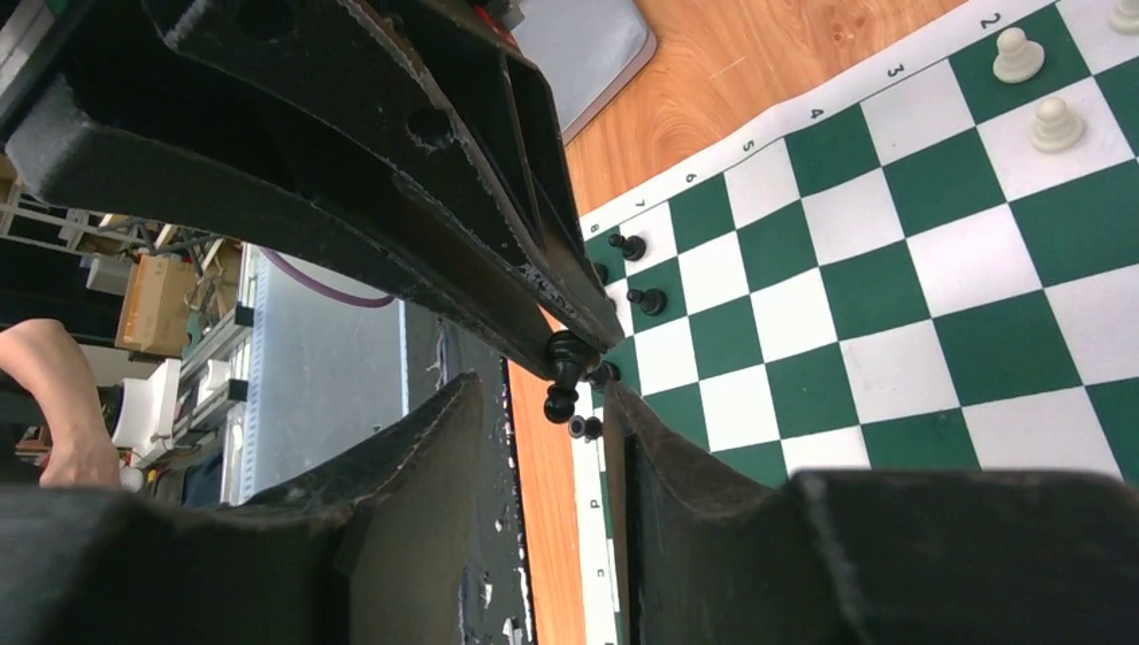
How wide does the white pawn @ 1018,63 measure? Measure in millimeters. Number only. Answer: 19
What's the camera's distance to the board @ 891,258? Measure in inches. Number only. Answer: 9.8
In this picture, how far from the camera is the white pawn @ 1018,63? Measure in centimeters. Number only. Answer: 22.7
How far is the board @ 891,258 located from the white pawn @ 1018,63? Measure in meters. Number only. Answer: 0.088
